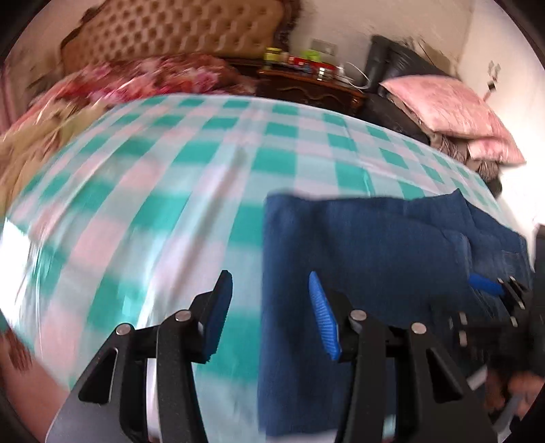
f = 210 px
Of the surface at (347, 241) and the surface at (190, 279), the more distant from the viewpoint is the surface at (347, 241).
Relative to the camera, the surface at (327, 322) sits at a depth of 7.8 centimetres.
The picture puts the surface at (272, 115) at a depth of 37.4 centimetres.
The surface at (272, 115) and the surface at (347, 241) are 30.6 centimetres apart.
